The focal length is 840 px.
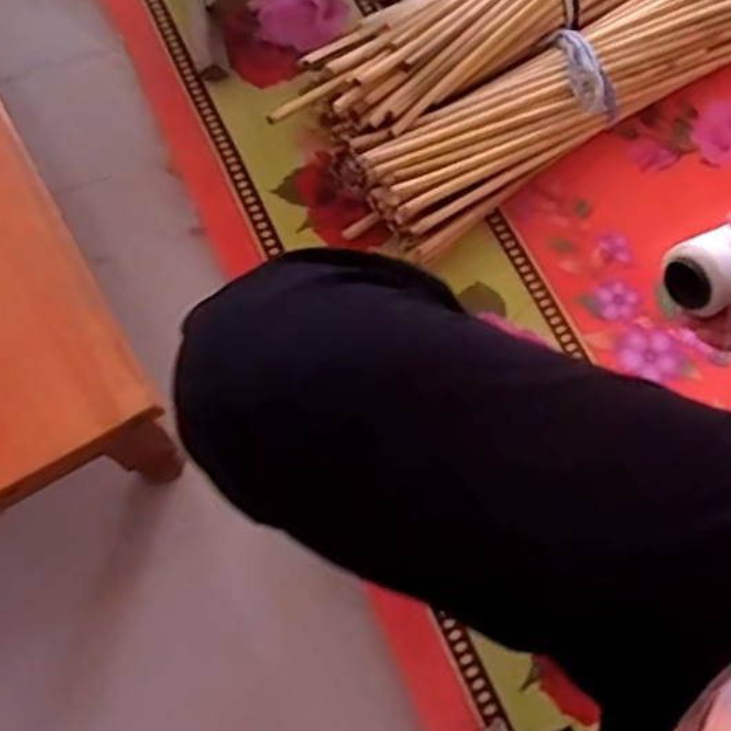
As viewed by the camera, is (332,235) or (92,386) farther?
(332,235)

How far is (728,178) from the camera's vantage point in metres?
0.868

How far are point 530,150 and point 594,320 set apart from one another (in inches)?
7.12

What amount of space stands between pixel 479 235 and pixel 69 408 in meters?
0.442

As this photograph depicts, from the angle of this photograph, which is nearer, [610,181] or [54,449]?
[54,449]

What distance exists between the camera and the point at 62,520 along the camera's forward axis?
0.816 metres

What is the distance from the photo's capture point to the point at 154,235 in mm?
876

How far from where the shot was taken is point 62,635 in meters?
0.808

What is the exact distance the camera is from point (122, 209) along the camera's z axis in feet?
2.923

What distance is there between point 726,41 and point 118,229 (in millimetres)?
679

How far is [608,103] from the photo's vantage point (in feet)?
2.659

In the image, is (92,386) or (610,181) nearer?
(92,386)

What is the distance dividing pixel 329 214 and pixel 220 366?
0.540 m

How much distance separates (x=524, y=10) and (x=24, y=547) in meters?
0.704

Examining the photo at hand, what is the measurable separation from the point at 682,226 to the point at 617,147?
11.2 centimetres

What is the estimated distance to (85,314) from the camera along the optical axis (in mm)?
601

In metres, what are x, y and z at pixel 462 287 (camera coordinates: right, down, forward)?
(0.100, -0.082, 0.849)

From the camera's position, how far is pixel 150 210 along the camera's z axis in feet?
2.905

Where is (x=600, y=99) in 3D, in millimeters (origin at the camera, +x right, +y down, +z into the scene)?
(235, -267, 801)

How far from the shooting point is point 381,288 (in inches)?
14.78

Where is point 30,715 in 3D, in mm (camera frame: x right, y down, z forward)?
(-279, 289, 786)
